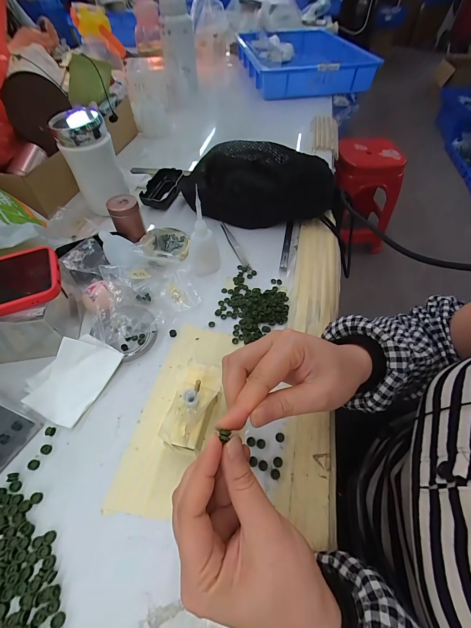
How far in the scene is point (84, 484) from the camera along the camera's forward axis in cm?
25.3

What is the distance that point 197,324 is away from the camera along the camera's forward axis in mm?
352

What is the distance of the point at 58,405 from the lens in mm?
282

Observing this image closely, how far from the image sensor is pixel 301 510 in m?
0.240

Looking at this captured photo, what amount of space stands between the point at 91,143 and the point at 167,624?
54.8 centimetres

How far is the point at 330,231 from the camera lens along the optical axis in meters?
0.456

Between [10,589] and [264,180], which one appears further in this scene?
[264,180]

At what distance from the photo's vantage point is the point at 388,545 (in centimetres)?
26.9

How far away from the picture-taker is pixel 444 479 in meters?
0.195

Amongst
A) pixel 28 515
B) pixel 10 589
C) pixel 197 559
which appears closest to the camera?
pixel 197 559

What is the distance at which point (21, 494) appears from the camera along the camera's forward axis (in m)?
0.245

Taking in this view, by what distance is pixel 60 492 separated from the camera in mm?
248

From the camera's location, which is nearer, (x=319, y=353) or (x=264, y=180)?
(x=319, y=353)

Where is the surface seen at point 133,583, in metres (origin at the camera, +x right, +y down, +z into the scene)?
(-0.080, 0.210, 0.214)

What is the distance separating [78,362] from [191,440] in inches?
6.26

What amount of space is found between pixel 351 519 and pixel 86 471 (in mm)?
315

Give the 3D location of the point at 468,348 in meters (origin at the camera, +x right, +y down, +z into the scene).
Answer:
(0.254, 0.037, 0.298)

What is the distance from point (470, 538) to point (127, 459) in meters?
0.264

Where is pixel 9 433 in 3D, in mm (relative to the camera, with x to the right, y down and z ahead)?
(-225, 119, 273)

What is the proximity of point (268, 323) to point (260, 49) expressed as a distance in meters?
1.095

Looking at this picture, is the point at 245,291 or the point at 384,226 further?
the point at 384,226

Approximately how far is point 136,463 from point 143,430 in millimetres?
29

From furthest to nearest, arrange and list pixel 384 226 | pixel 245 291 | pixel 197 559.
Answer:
pixel 384 226, pixel 245 291, pixel 197 559
